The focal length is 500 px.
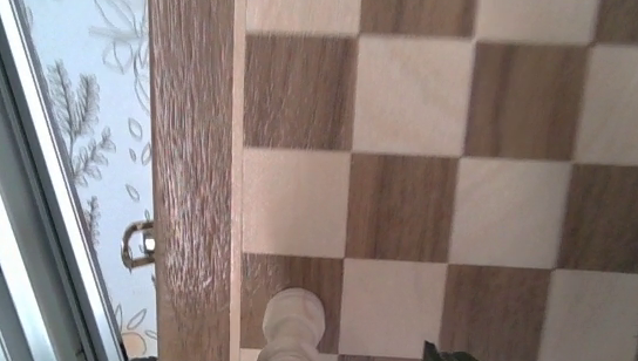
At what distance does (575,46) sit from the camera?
0.442ft

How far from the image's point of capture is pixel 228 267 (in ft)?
0.480

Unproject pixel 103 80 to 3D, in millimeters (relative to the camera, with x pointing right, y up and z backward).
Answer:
(-70, 32, -160)

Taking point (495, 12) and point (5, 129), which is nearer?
point (495, 12)

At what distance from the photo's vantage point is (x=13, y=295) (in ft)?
0.558

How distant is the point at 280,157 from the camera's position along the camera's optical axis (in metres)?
0.140

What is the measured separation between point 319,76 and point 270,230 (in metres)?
0.045

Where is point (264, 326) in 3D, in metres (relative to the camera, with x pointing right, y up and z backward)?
(-0.016, -0.041, -0.140)

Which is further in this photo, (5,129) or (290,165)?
(5,129)

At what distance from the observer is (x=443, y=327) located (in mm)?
149

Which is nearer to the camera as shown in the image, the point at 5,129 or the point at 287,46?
the point at 287,46

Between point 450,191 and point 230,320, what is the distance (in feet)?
0.245

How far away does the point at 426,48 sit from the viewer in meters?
0.135

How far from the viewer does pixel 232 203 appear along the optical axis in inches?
5.62

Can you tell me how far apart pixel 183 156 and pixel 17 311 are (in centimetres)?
9.3

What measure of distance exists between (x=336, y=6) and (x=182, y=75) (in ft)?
0.147

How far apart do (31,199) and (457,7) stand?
15.4 centimetres

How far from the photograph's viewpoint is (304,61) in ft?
0.445

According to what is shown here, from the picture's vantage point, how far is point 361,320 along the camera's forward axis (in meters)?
0.149

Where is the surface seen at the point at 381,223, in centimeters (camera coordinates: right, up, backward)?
(1.7, -1.2, -14.4)

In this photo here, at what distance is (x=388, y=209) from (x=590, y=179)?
55mm
